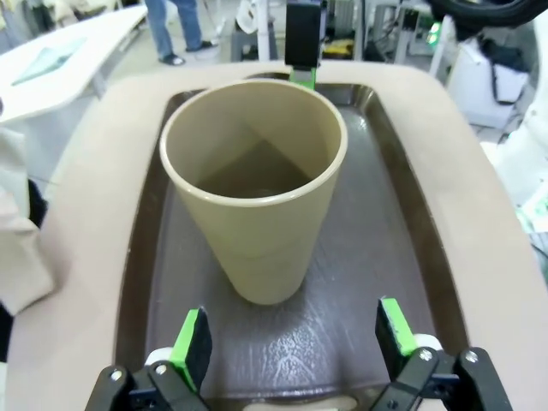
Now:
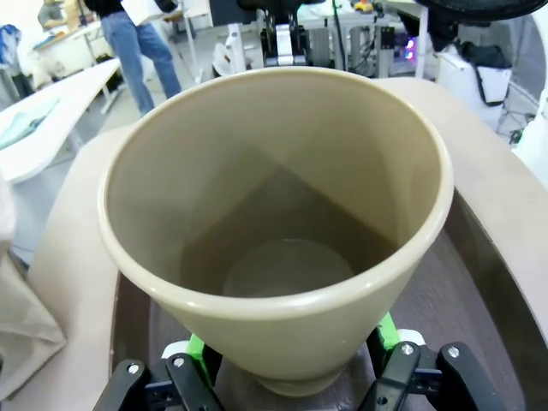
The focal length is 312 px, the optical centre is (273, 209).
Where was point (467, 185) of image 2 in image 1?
[430, 171]
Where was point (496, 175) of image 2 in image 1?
[460, 167]
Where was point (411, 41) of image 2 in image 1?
[436, 25]
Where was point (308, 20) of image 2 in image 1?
out of view
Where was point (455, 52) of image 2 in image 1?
[476, 46]
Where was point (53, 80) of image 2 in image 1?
[75, 14]
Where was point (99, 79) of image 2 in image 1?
[126, 24]
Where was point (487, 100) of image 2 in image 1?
[498, 98]
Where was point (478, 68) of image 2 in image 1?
[494, 67]
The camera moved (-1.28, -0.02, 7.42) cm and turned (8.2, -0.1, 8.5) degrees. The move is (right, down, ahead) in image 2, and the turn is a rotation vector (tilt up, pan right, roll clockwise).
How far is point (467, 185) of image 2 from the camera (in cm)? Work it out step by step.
In image 1: (430, 171)
Lens distortion: too large to triangulate
Depth: about 28.2 cm
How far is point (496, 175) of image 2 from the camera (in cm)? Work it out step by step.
In image 1: (460, 167)
Lens distortion: too large to triangulate
Depth: about 28.6 cm
